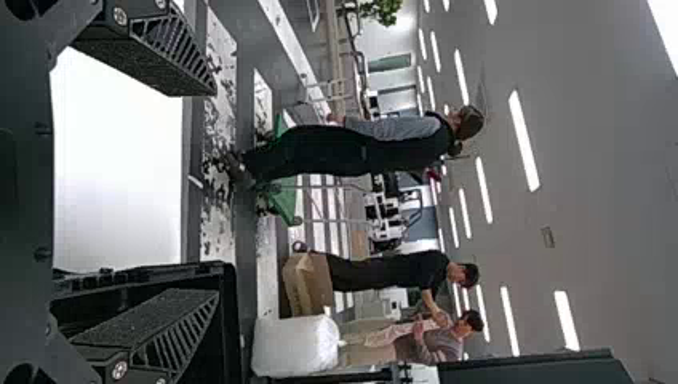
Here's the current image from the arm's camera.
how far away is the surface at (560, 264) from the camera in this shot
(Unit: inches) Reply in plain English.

The range from the camera to the surface at (560, 264) is 146.9 in.

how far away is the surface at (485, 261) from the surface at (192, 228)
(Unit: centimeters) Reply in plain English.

The vector from the surface at (192, 228) to the surface at (485, 261) has a length of 672.3 cm.

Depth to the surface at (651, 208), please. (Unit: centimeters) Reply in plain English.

The surface at (651, 208) appears at a camera distance of 228.0 cm.

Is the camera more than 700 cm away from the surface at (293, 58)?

No

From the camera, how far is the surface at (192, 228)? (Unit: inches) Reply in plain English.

In camera coordinates, the surface at (192, 228) has a depth of 72.6 in.

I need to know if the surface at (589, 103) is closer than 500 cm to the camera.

Yes

